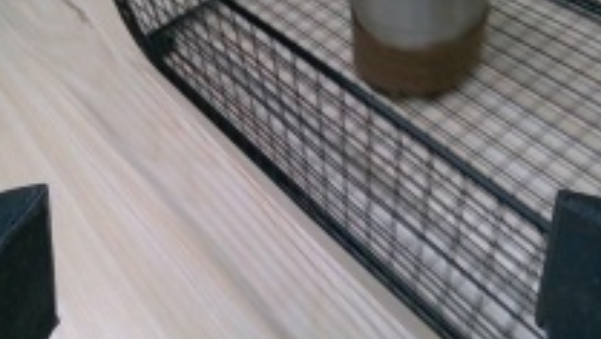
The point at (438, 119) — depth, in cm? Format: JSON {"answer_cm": 33.1}
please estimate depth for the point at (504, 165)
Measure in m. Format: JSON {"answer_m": 0.310}
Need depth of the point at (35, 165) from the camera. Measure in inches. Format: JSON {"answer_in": 13.6}
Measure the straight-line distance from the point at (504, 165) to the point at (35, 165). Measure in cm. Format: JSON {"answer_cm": 25.0}
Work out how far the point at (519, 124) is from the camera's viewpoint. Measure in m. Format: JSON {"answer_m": 0.324}
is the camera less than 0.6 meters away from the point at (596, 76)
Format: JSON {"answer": true}
